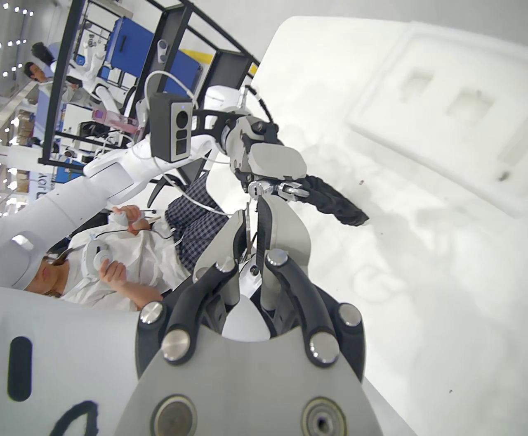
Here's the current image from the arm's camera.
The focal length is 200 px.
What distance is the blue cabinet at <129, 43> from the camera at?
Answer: about 143.5 centimetres
